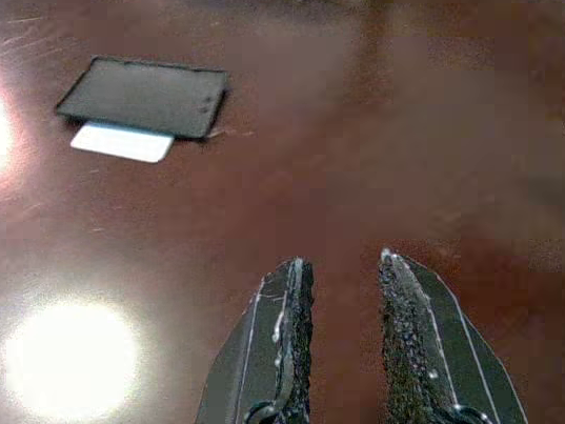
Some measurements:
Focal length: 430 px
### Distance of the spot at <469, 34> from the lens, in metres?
approx. 0.310 metres

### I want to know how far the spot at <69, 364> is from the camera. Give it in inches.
approx. 6.6 inches

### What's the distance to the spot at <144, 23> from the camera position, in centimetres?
approx. 30.9 centimetres

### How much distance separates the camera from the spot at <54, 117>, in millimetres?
approx. 250 millimetres

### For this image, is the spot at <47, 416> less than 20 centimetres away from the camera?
yes

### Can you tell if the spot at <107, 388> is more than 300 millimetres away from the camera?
no

